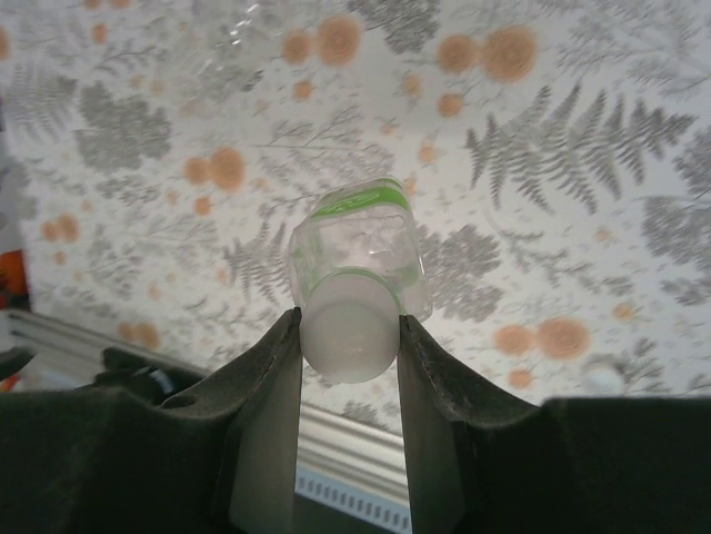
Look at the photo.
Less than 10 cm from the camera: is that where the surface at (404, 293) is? no
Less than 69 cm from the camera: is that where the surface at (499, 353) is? yes
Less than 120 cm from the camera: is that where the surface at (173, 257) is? yes
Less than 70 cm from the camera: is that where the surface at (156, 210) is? yes
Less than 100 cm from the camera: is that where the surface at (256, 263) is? yes
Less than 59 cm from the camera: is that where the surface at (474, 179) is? yes
